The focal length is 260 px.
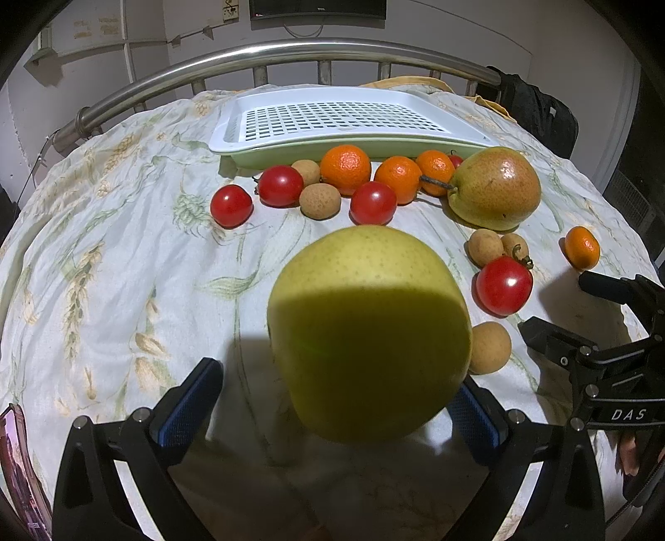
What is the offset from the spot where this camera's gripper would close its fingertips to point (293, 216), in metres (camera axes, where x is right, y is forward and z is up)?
(-0.023, 0.033, 0.081)

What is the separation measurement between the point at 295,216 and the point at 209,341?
9.6cm

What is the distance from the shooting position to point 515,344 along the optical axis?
0.111 m

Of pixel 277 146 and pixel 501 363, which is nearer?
pixel 501 363

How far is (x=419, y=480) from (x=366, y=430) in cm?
4.4

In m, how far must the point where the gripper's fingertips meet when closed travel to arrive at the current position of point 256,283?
0.053

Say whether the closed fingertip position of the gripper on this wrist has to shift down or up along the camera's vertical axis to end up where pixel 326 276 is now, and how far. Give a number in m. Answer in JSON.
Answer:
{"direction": "up", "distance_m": 0.037}

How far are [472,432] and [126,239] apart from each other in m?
0.246

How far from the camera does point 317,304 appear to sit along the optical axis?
65 millimetres

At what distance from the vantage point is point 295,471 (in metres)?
0.078

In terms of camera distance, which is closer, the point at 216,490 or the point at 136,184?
the point at 216,490

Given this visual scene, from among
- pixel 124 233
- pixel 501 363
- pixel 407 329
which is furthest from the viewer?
pixel 124 233

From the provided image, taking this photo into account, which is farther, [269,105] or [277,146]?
[269,105]

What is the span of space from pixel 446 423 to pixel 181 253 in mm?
173

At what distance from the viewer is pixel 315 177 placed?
177 millimetres

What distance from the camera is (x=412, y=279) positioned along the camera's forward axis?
64 mm

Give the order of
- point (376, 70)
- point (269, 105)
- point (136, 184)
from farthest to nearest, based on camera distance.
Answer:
point (376, 70), point (269, 105), point (136, 184)

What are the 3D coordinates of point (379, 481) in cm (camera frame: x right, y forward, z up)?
(1.9, 7.5, -7.4)

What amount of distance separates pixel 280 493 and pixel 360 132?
0.237 m

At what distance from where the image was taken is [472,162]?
0.144m

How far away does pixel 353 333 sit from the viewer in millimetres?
61

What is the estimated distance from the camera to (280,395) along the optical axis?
9.7 centimetres

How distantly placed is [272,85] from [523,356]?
56.5 cm

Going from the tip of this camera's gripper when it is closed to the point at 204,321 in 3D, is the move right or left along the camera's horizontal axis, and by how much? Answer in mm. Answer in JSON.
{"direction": "left", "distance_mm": 61}

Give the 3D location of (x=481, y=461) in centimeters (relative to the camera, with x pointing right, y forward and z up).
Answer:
(5.0, 5.9, -5.8)

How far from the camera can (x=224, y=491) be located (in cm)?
6.9

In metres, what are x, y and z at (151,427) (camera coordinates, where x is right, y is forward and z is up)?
(-0.054, 0.055, -0.043)
